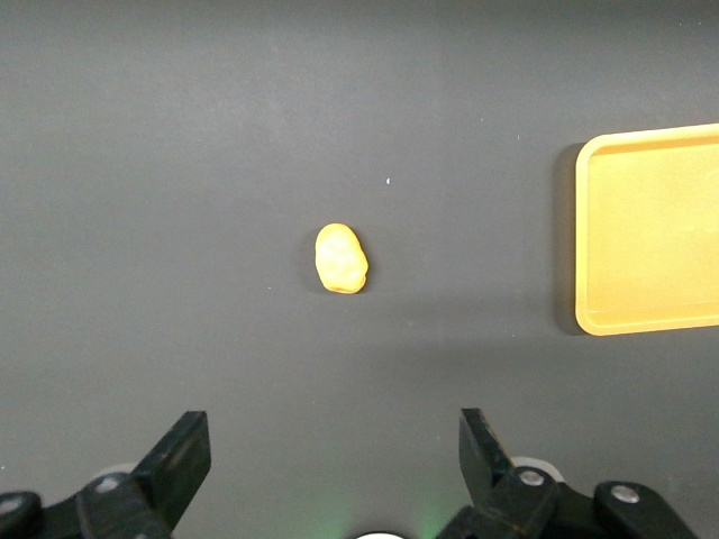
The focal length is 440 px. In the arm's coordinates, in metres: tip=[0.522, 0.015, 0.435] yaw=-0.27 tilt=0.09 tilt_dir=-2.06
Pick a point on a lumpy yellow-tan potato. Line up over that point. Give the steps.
Lumpy yellow-tan potato: pixel (340, 261)
Where the gripper would land: (361, 267)
Gap right in the picture ≈ -0.026 m
Gap up in the picture ≈ 0.011 m
Picture right, in the arm's axes = (cos(yaw), sin(yaw)) = (cos(-0.27), sin(-0.27)) = (0.964, -0.267)
Picture up, in the arm's axes = (-sin(yaw), cos(yaw)) = (0.267, 0.964)
Move = gap right · picture right + gap up · picture up = -0.026 · (0.964, -0.267) + 0.011 · (0.267, 0.964) = (-0.022, 0.018) m
Target = tip + move = (0.522, 0.015) + (-0.022, 0.018) = (0.500, 0.033) m
Length of the move = √((-0.022)² + 0.018²) = 0.028 m
Already lined up (within 0.02 m)? 0.028 ≥ 0.02, so no
